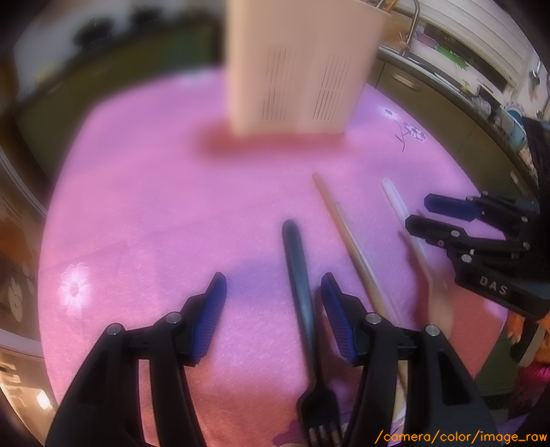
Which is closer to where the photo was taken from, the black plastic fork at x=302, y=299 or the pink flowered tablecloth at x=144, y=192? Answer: black plastic fork
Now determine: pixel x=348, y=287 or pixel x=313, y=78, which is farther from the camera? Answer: pixel x=313, y=78
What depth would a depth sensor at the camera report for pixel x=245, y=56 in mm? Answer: 127
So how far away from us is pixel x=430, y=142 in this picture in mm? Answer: 271
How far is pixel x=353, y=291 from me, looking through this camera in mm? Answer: 132
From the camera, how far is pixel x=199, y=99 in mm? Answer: 245
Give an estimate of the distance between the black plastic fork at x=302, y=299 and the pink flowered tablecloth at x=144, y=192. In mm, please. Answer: 151
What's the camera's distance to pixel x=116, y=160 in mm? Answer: 172
